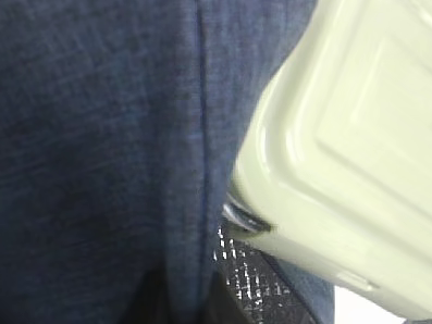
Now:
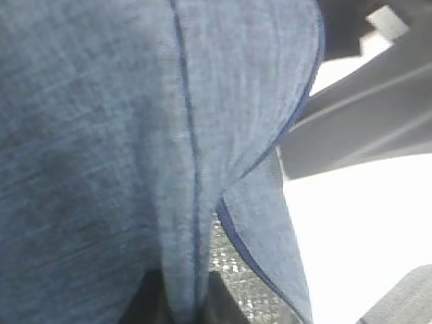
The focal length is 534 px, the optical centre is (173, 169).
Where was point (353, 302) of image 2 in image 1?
out of view
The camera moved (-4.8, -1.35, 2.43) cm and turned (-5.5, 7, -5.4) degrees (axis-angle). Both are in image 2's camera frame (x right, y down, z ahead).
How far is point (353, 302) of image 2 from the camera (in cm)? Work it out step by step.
In image 1: out of view, so can't triangulate
Depth by eye ≈ 42.6 cm
